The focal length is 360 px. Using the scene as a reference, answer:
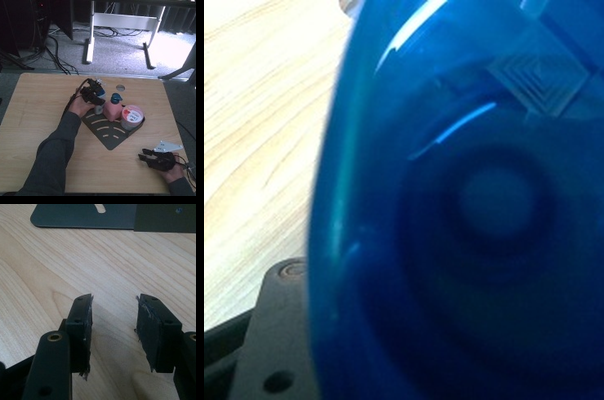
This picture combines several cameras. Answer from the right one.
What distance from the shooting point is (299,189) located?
0.21 metres

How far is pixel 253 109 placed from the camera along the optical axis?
23.4 cm

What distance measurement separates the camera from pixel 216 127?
23.0 centimetres

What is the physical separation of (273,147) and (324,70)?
0.06 metres

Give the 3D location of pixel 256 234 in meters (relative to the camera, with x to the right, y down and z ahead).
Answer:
(-0.083, 0.019, 0.205)

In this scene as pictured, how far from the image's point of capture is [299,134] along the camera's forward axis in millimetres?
226

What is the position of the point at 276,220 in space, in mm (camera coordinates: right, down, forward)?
(-72, 12, 207)

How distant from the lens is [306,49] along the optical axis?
0.25 metres

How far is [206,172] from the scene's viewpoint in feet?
0.72

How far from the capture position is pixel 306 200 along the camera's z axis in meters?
0.21

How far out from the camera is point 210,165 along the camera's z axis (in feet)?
0.72

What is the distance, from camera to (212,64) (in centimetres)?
24.8

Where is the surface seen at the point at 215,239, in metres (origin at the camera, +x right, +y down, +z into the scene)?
(-0.106, 0.022, 0.205)

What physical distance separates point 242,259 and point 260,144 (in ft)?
0.23
